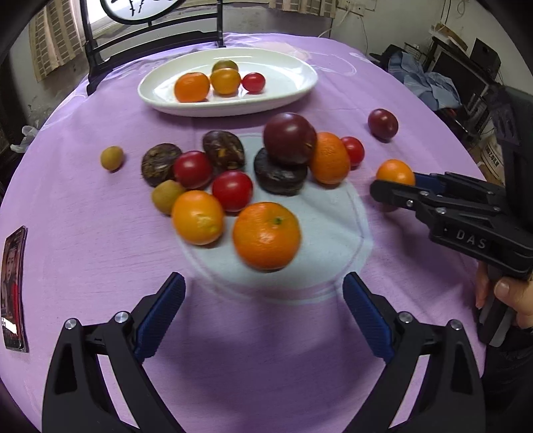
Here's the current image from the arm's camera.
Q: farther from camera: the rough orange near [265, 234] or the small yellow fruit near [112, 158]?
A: small yellow fruit
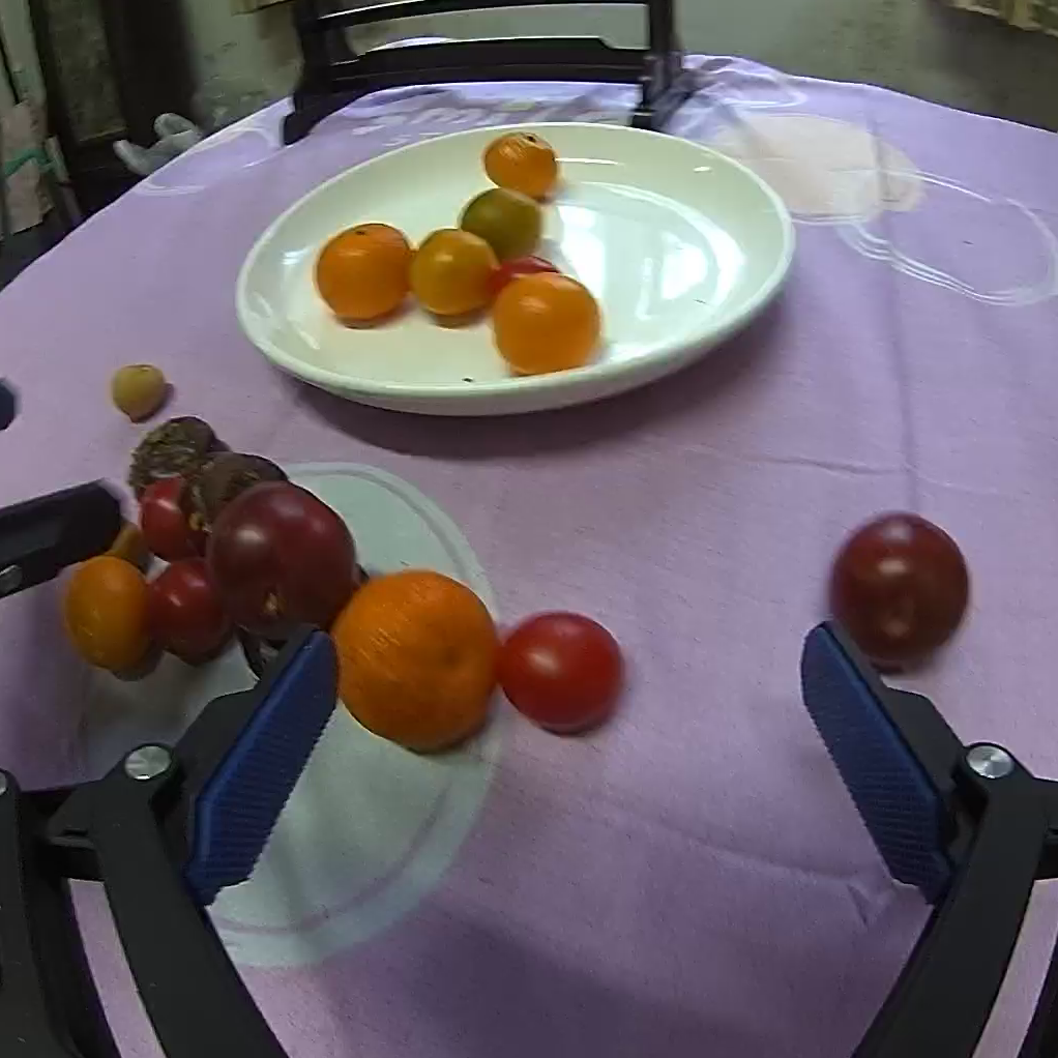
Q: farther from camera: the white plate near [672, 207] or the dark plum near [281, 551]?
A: white plate
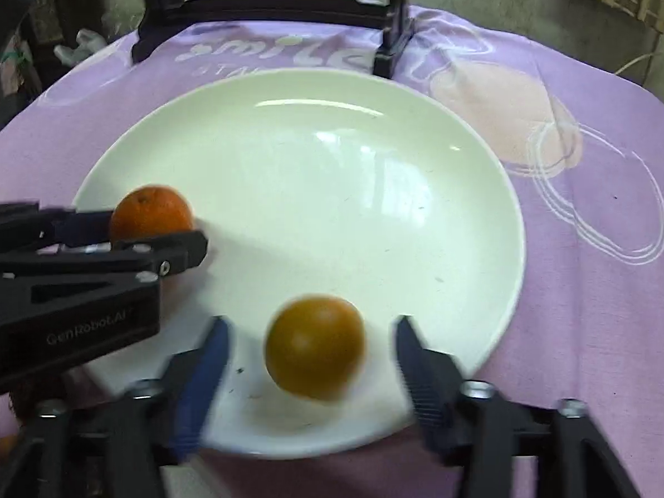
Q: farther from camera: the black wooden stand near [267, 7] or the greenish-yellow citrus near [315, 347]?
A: black wooden stand
